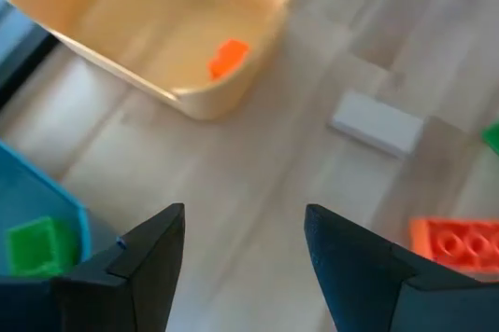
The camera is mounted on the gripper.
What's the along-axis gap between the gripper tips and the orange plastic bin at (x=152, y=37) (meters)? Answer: 0.205
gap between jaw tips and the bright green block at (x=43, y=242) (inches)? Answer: 6.8
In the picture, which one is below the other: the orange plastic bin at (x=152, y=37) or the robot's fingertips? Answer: The robot's fingertips
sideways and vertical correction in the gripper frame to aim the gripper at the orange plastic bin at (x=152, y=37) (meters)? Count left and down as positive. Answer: [+0.075, -0.073]
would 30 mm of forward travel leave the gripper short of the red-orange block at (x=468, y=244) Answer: Yes
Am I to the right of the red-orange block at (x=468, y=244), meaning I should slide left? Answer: No
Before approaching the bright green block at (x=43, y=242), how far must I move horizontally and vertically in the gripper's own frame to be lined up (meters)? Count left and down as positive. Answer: [+0.136, +0.066]
